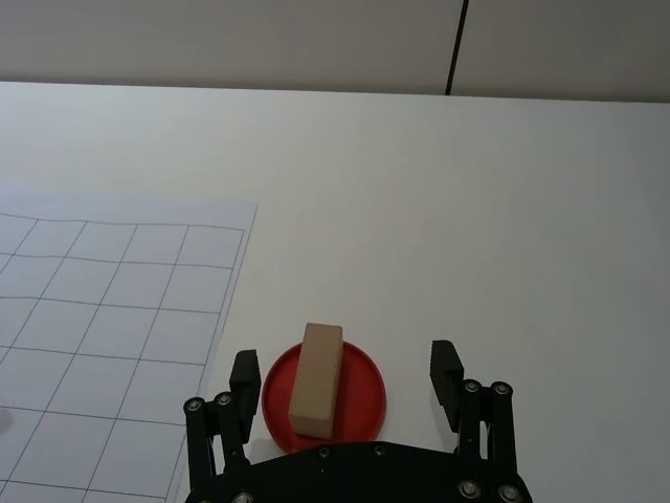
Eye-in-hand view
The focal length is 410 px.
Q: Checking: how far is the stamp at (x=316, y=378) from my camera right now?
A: 196 mm
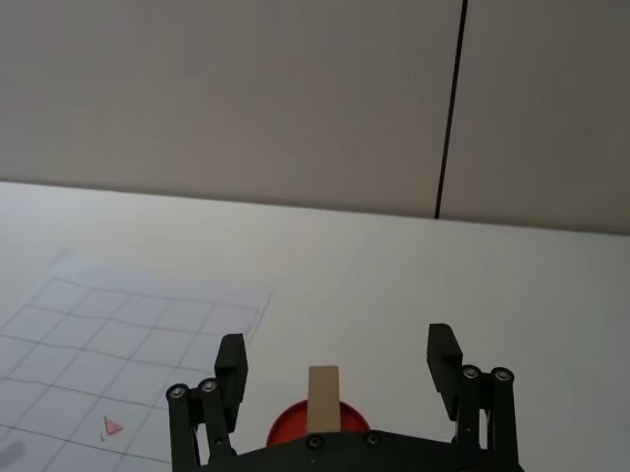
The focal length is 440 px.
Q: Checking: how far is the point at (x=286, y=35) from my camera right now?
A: 408 mm
